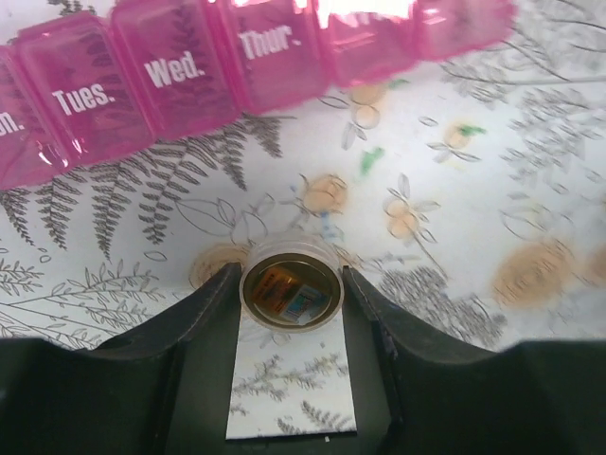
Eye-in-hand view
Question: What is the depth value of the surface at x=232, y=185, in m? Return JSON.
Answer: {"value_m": 0.149}

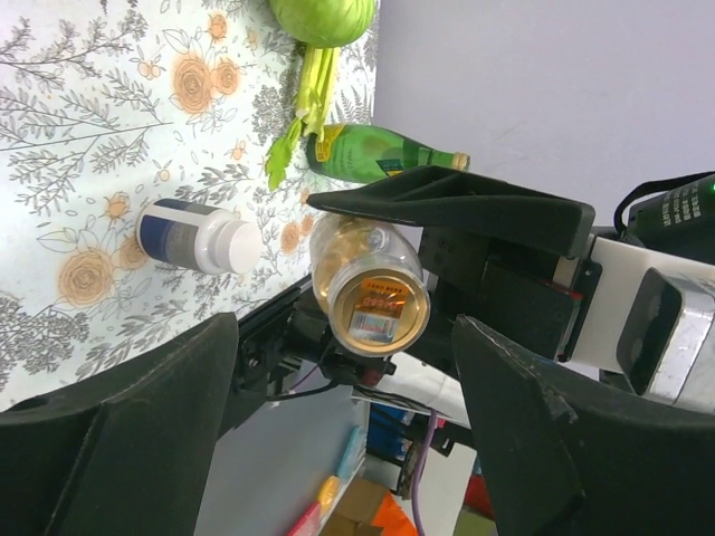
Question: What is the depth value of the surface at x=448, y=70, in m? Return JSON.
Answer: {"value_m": 0.645}

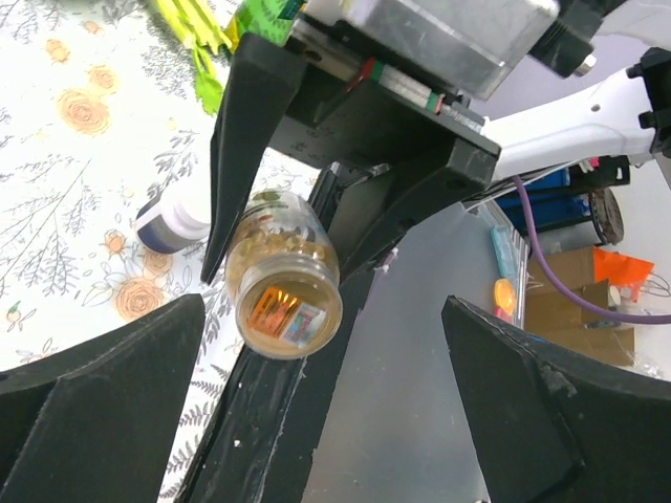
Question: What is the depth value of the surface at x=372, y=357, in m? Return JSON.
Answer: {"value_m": 0.536}

